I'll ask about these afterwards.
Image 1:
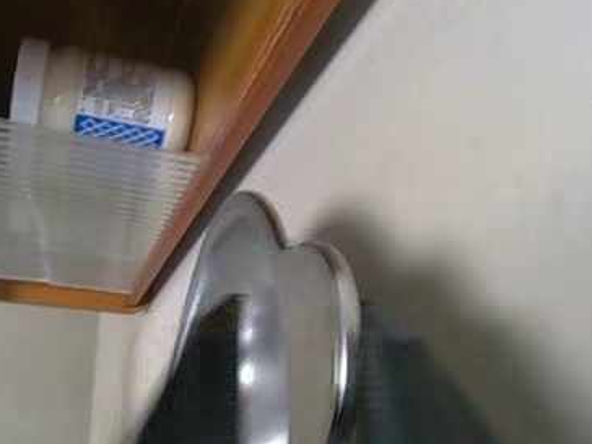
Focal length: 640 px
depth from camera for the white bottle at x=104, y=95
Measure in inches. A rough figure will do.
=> 14
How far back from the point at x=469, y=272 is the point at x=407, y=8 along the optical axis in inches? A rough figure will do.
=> 2
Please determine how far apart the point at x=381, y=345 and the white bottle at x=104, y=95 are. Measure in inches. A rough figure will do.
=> 12
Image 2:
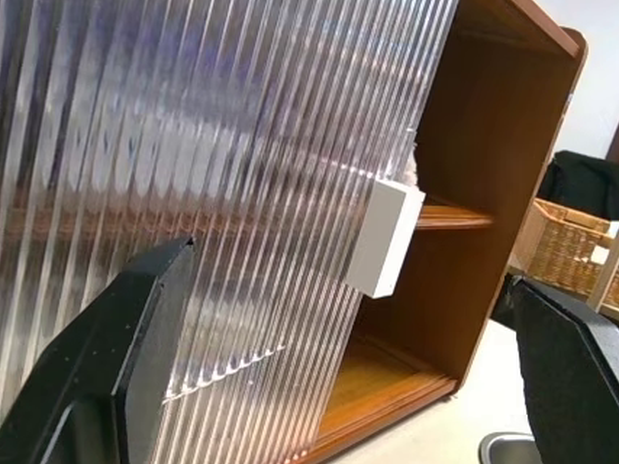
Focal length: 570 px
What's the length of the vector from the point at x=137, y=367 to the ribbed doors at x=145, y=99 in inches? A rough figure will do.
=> 5
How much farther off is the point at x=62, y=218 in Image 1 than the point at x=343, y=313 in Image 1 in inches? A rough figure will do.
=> 10
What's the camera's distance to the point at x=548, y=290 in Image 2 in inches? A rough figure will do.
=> 4
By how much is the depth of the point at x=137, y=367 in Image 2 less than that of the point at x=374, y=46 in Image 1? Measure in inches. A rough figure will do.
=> 6
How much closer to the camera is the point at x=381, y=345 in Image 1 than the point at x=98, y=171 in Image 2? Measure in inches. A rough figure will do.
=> 3
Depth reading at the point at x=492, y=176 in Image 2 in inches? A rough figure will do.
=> 19
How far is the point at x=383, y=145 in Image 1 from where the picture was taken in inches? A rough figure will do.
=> 8
